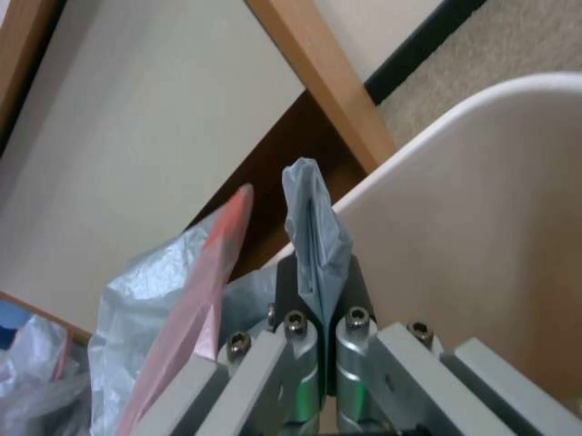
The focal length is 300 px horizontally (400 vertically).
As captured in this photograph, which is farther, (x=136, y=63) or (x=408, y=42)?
(x=408, y=42)

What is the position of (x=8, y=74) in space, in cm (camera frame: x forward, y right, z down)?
(20.2, -19.6, -7.4)

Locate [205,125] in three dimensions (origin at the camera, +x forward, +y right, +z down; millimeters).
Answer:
(266, -78, -63)

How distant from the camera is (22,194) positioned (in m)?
0.277

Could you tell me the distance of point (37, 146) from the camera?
0.831ft

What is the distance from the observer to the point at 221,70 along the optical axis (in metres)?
0.242

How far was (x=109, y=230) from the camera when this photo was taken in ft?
1.032

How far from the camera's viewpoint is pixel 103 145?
264 mm

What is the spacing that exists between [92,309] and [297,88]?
0.337 meters

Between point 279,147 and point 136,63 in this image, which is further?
point 279,147

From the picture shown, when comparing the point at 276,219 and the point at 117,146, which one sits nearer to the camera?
the point at 117,146

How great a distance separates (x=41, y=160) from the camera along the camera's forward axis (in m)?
0.261

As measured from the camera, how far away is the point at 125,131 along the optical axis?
25.9 centimetres

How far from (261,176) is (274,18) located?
44.0cm

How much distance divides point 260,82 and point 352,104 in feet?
0.451

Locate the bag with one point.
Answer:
[318,239]

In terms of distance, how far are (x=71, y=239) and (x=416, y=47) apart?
2.075 ft

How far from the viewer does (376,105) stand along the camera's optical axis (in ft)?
2.095
